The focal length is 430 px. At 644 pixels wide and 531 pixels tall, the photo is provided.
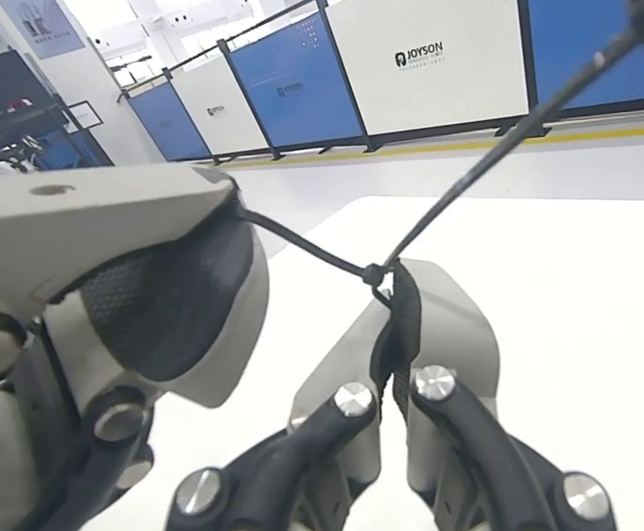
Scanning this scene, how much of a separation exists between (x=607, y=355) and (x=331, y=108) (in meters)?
3.276

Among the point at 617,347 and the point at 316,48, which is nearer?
the point at 617,347

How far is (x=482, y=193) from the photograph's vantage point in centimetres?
188.7

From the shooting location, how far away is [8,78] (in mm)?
4388

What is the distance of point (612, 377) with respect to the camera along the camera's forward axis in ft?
0.780

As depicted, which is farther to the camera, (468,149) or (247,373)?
(468,149)

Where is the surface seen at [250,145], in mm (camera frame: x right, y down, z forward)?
(-617, -1166, 4227)

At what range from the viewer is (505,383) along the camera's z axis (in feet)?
0.902

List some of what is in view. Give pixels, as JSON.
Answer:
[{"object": "black zip tie", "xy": [502, 154]}]

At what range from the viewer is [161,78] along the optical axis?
15.497ft

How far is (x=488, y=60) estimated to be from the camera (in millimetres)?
2232

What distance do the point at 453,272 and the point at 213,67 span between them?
409.8cm

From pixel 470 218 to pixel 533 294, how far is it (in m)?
0.182

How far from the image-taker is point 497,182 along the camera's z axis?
1906 millimetres

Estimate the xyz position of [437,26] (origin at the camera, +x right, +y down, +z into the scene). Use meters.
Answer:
(0.708, -1.403, 2.344)

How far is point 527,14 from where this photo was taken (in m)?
1.986

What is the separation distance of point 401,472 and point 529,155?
7.072 ft

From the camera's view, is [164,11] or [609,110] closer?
[609,110]
